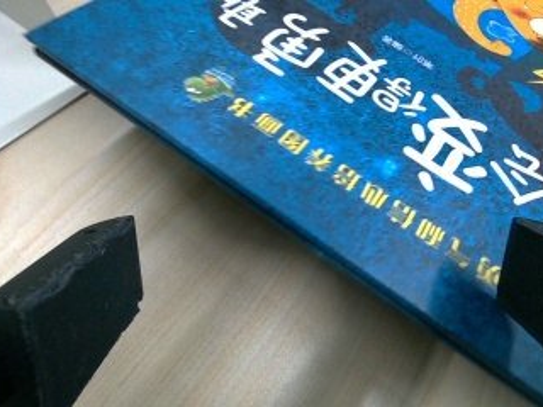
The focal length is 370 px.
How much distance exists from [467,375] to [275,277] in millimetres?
79

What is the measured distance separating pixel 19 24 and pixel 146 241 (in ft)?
0.376

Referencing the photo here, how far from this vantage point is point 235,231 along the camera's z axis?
14.4 centimetres

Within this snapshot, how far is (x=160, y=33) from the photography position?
0.123 meters

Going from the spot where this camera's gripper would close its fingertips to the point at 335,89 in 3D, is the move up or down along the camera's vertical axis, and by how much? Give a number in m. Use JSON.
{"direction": "up", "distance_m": 0.046}

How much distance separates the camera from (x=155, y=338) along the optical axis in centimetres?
12.2

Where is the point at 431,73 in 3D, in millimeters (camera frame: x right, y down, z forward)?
(62, -50, 140)

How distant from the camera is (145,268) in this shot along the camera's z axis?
13.2cm

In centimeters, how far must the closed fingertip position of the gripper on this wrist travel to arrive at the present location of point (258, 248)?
3.6

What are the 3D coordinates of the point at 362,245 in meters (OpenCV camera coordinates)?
(0.023, 0.010, 0.091)

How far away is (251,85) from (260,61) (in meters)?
0.014

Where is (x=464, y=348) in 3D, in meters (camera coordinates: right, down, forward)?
(0.045, 0.034, 0.083)

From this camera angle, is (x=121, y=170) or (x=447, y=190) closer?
(x=447, y=190)

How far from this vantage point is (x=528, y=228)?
0.244 ft

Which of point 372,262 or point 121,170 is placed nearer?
point 372,262

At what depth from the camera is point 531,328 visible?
0.075 meters

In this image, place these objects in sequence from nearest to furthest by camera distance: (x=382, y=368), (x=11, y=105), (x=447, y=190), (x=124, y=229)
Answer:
(x=124, y=229), (x=447, y=190), (x=382, y=368), (x=11, y=105)

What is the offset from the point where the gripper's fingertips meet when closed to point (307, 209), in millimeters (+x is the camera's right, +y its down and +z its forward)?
(-5, -6, -19)

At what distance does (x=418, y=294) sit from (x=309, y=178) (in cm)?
4.0

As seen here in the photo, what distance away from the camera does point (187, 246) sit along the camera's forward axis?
138mm

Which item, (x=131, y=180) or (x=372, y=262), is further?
(x=131, y=180)

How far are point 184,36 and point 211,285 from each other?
8.6 cm

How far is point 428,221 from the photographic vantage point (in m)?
0.098

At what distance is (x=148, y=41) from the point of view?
119 millimetres

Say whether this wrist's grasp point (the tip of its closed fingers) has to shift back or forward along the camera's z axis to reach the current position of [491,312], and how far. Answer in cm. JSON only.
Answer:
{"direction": "back", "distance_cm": 2.6}

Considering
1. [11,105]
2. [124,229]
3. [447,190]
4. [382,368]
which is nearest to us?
[124,229]
